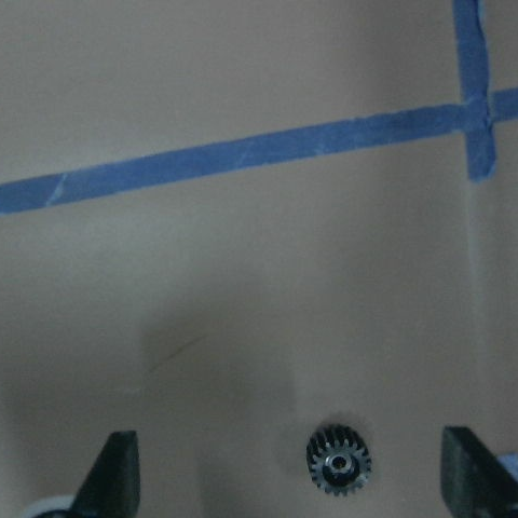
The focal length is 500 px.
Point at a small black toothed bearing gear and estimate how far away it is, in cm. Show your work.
Pixel: (339, 463)
Opposite edges: (327, 427), (349, 491)
Span in pixels = sqrt((349 - 327)^2 + (491 - 427)^2) = 68 px
Physical span: about 2.4 cm
Depth = focal length * physical span / span in pixels = 500 * 2.4 / 68 = 17.6 cm
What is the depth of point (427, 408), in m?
0.182
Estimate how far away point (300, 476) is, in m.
0.186
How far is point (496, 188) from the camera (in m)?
0.168
